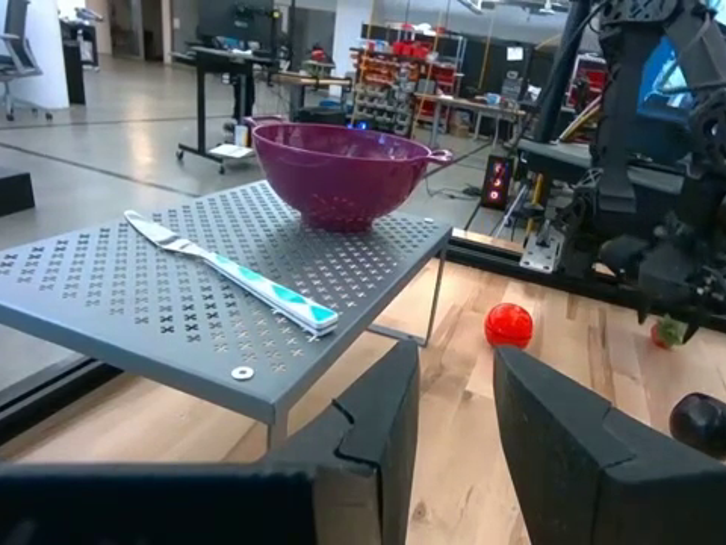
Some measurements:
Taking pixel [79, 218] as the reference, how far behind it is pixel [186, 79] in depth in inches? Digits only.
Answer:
114.5
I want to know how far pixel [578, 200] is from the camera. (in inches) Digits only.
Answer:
27.4
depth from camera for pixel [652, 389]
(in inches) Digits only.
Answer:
20.2
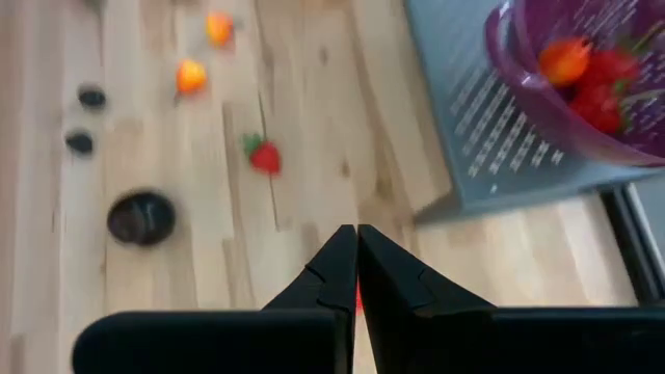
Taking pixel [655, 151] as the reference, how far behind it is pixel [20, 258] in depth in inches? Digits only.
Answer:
5.5
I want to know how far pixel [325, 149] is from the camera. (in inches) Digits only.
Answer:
14.9
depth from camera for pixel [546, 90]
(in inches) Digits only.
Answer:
6.6
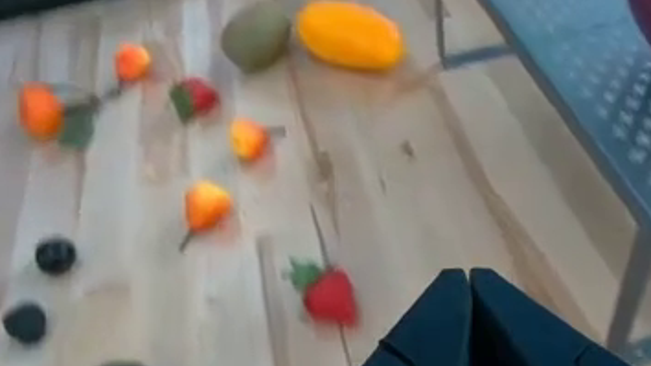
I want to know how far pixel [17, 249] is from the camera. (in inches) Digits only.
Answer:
19.1
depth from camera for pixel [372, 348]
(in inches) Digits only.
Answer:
14.3
